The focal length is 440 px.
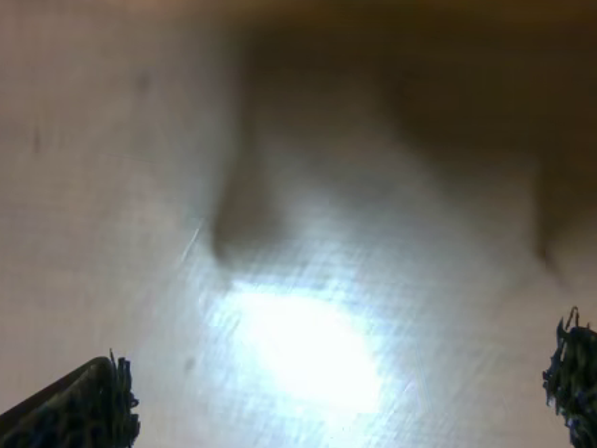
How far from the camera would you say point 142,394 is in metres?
0.150

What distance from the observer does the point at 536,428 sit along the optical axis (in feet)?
0.425

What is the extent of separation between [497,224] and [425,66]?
0.147 feet

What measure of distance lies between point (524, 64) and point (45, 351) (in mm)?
168

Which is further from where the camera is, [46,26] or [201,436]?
[201,436]

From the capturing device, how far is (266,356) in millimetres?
138

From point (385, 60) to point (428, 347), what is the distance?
3.19 inches

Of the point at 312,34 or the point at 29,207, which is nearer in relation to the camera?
the point at 312,34

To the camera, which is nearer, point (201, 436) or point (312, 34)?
point (312, 34)

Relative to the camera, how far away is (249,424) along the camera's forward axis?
147mm

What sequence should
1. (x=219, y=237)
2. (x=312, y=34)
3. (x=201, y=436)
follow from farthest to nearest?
(x=201, y=436) → (x=219, y=237) → (x=312, y=34)

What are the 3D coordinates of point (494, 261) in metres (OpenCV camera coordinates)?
(0.053, 0.010, 0.116)

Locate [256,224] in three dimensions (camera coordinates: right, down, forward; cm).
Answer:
(-1.2, 0.0, 12.4)

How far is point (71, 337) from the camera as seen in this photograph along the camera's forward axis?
148 millimetres

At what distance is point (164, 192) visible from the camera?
0.415ft

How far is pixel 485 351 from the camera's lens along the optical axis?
0.409 ft

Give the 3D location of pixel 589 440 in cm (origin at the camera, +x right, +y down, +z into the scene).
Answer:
(5.4, 4.0, 7.7)

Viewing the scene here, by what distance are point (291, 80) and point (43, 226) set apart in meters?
0.087

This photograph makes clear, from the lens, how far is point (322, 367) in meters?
0.135

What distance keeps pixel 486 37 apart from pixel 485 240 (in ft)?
0.167

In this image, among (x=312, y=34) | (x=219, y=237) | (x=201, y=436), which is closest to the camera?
(x=312, y=34)

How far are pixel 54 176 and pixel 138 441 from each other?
9.5 centimetres

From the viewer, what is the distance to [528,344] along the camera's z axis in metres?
0.122
